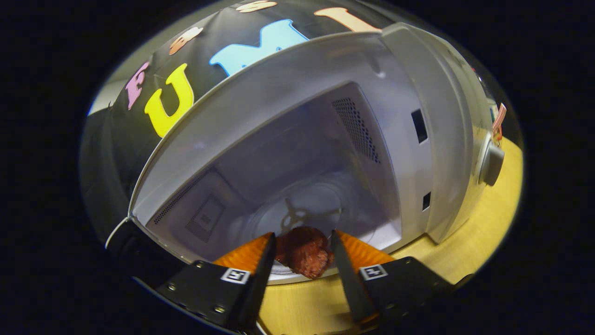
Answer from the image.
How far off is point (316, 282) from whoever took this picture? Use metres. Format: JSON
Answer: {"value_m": 0.140}
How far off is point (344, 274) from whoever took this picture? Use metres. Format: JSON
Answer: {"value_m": 0.078}
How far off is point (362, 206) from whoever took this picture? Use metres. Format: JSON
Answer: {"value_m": 0.193}
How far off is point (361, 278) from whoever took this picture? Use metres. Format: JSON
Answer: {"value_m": 0.054}
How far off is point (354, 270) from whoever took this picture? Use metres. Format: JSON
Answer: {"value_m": 0.067}
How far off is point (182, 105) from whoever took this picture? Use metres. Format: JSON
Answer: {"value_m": 0.373}
